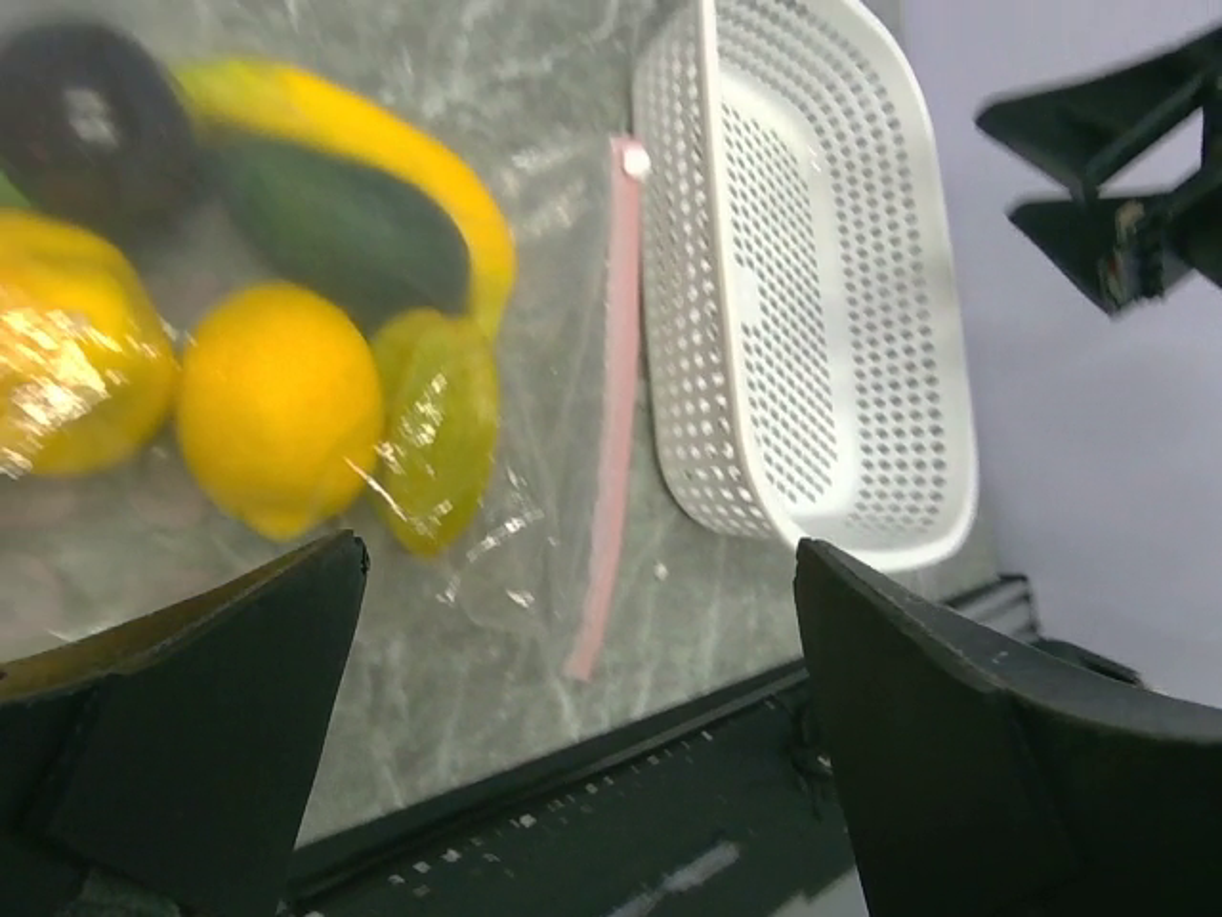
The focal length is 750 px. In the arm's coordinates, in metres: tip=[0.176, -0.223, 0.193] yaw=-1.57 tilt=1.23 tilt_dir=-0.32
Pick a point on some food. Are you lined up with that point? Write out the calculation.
Food: at (86, 354)
Going straight down, the gripper lands at: (273, 587)
Gap right in the picture: about -0.078 m
Gap up in the picture: about 0.048 m
Picture right, in the arm's axes = (cos(yaw), sin(yaw)) = (cos(-1.57), sin(-1.57)) = (0.001, -1.000)
Picture up, in the arm's axes = (-sin(yaw), cos(yaw)) = (1.000, 0.001)
Move = gap right * picture right + gap up * picture up = -0.078 * (0.001, -1.000) + 0.048 * (1.000, 0.001) = (0.048, 0.078) m
Goal = tip + move = (0.176, -0.223) + (0.048, 0.078) = (0.224, -0.145) m
Length of the move = sqrt(0.048^2 + 0.078^2) = 0.092 m
Lined up (within 0.02 m)? 0.092 >= 0.02, so no
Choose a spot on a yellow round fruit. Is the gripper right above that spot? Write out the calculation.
Yellow round fruit: at (281, 415)
Going straight down, the gripper lands at: (273, 587)
Gap right in the picture: about -0.024 m
Gap up in the picture: about 0.048 m
Picture right, in the arm's axes = (cos(yaw), sin(yaw)) = (cos(-1.57), sin(-1.57)) = (0.001, -1.000)
Picture up, in the arm's axes = (-sin(yaw), cos(yaw)) = (1.000, 0.001)
Move = gap right * picture right + gap up * picture up = -0.024 * (0.001, -1.000) + 0.048 * (1.000, 0.001) = (0.048, 0.024) m
Goal = tip + move = (0.176, -0.223) + (0.048, 0.024) = (0.224, -0.199) m
Length of the move = sqrt(0.048^2 + 0.024^2) = 0.054 m
Lined up (within 0.02 m)? 0.054 >= 0.02, so no
